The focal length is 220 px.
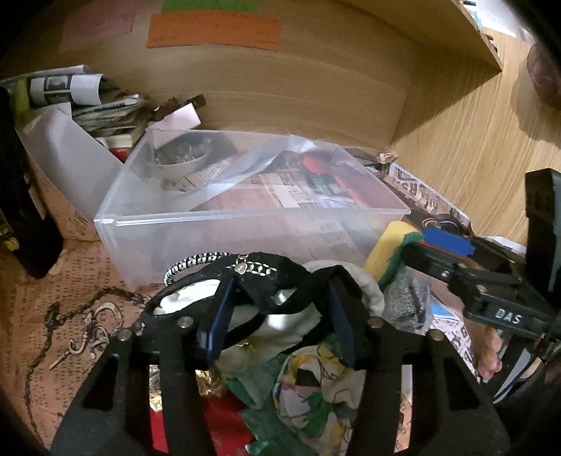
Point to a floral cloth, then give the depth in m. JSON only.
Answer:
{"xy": [315, 389], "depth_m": 0.081}

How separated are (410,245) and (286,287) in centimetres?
10.2

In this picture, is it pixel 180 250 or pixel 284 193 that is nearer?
pixel 180 250

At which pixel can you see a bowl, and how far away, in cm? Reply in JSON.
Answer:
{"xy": [178, 161], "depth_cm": 24.3}

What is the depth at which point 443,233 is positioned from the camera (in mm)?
161

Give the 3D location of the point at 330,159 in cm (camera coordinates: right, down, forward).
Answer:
(7.4, -10.0, 30.1)

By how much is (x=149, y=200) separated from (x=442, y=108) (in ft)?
1.67

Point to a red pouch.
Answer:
(224,421)

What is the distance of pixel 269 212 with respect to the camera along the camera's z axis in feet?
0.43

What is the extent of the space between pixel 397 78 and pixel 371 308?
1.529 feet

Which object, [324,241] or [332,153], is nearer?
[324,241]

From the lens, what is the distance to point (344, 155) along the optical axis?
0.27 metres

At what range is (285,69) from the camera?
0.934 feet

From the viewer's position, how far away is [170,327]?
70mm

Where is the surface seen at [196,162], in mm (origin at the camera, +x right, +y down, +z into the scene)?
(-109, -84, 257)

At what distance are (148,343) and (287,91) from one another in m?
0.38

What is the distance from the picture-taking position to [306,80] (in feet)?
1.01

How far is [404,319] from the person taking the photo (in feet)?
0.40

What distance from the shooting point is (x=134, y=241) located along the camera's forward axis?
0.11 meters

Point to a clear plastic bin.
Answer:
(196, 232)

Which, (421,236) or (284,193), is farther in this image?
(284,193)
